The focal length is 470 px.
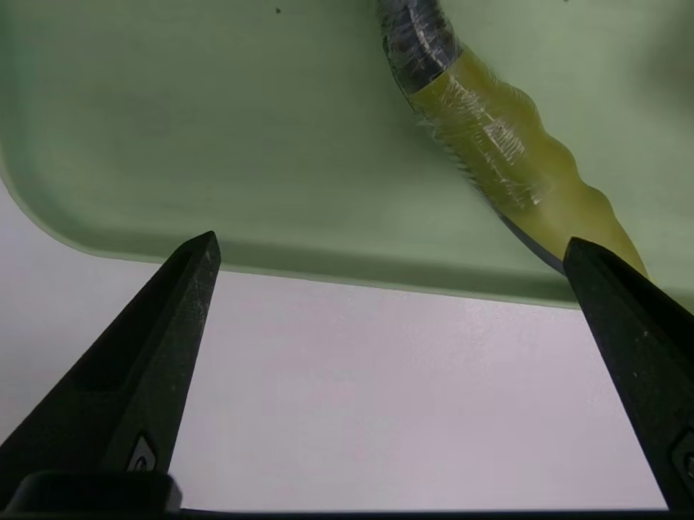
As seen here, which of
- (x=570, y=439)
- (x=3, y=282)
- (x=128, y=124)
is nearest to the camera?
(x=128, y=124)

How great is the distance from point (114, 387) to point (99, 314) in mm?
135

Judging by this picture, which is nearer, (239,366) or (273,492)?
(239,366)

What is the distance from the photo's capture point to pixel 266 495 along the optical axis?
0.754 feet

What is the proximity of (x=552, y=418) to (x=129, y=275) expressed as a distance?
0.195 metres

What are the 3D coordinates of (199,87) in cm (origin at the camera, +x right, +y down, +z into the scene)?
(-4.9, -5.8, 15.7)

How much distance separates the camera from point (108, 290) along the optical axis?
7.39 inches

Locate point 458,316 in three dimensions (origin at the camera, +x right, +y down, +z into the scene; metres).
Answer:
(0.046, 0.023, 0.192)

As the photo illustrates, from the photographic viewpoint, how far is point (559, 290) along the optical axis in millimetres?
183

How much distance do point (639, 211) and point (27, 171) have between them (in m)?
0.224

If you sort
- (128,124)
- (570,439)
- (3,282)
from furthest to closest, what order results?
(570,439) > (3,282) > (128,124)

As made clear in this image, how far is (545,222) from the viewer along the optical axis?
0.472 ft

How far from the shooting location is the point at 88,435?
66mm

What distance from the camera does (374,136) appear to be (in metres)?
0.163

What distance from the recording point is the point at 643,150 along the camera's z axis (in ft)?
0.536

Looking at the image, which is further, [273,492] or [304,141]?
[273,492]

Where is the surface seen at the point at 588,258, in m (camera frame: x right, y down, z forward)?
(0.057, 0.000, 0.108)

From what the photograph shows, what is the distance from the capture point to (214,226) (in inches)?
6.92

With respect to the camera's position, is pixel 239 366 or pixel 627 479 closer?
pixel 239 366

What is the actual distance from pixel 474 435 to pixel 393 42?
17.3 cm

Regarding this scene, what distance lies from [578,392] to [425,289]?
0.302 feet

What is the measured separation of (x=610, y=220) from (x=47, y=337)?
0.222m

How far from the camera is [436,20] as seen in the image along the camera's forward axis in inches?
4.84
